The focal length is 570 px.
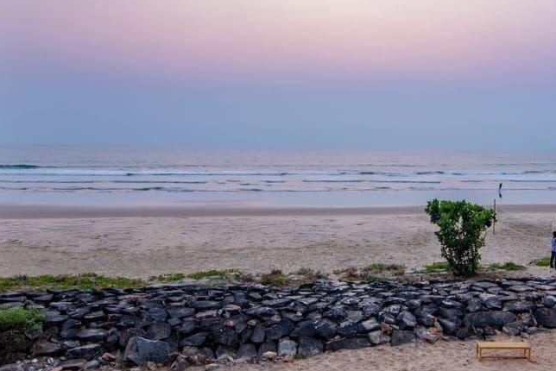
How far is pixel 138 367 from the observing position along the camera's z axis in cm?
1284

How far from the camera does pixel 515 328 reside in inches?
526

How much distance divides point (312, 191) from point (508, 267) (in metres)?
36.5

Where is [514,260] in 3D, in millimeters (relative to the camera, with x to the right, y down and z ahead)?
(9786, 3120, 22242)

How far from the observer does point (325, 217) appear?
123 ft

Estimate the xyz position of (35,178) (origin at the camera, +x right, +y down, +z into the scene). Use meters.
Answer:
(-26.78, -0.70, 71.08)

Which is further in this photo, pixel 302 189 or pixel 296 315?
pixel 302 189

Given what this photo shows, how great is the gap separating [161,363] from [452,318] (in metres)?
6.96

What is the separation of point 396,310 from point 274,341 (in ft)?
10.7

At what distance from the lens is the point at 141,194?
54711 mm

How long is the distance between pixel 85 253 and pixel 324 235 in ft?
36.6

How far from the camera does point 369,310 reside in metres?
14.4

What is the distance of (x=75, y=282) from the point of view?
2047cm

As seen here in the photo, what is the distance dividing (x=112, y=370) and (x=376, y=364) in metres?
5.60

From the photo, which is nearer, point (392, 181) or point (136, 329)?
point (136, 329)

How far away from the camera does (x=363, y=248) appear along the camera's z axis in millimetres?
25939

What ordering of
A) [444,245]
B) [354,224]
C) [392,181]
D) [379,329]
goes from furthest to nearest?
[392,181] → [354,224] → [444,245] → [379,329]

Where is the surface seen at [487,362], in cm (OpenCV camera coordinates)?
(460, 393, 1185)

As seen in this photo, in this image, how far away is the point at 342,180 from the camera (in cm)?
6840

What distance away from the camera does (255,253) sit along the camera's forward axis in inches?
1013

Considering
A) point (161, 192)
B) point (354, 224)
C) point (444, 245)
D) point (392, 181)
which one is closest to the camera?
point (444, 245)

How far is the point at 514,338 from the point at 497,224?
20.3 metres

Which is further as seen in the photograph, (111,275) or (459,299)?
(111,275)
